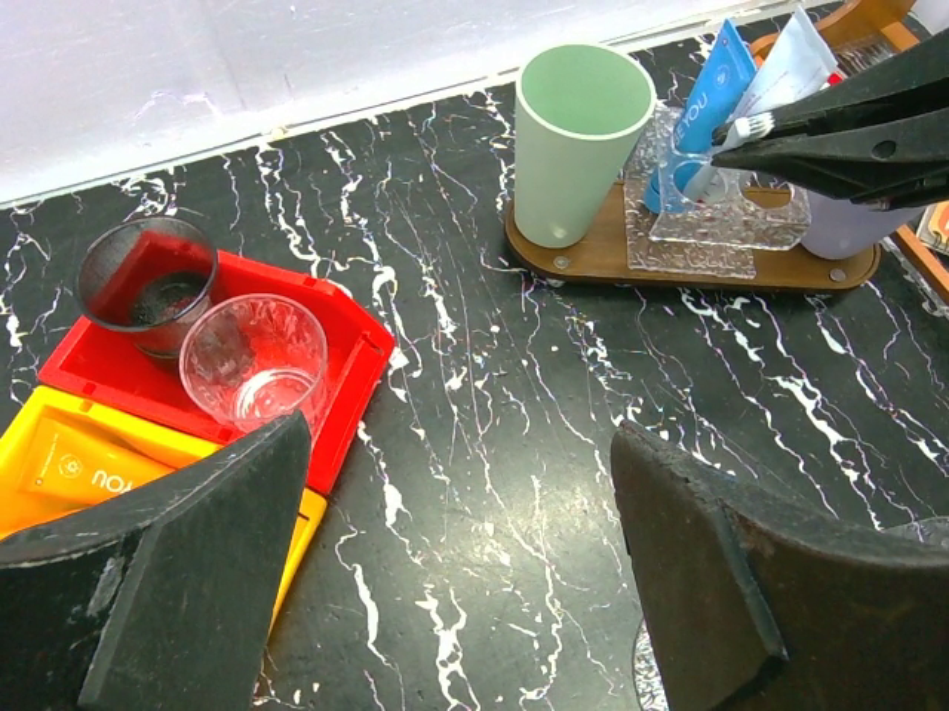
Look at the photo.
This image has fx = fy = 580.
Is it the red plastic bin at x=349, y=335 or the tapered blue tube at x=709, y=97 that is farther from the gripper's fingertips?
tapered blue tube
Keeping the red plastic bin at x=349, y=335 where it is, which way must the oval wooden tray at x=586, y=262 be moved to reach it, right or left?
left
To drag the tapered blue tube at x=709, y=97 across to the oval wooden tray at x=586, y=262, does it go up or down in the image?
down
